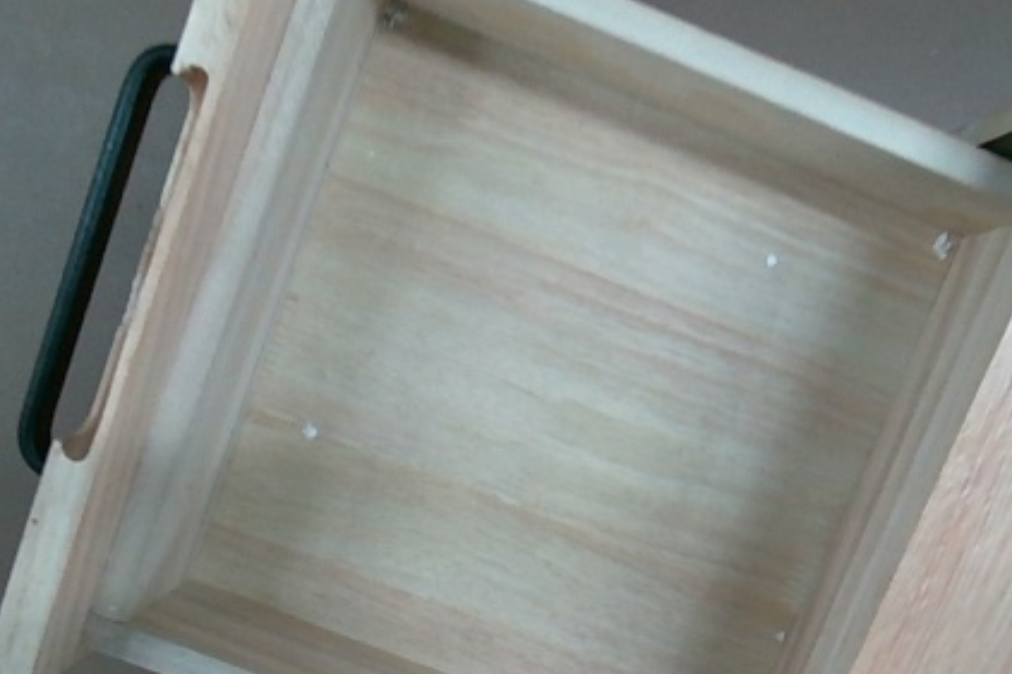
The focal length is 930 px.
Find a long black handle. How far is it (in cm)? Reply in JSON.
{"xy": [99, 209], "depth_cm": 33.6}
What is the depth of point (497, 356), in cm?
39.7
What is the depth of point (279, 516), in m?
0.41
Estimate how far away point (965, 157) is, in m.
0.33
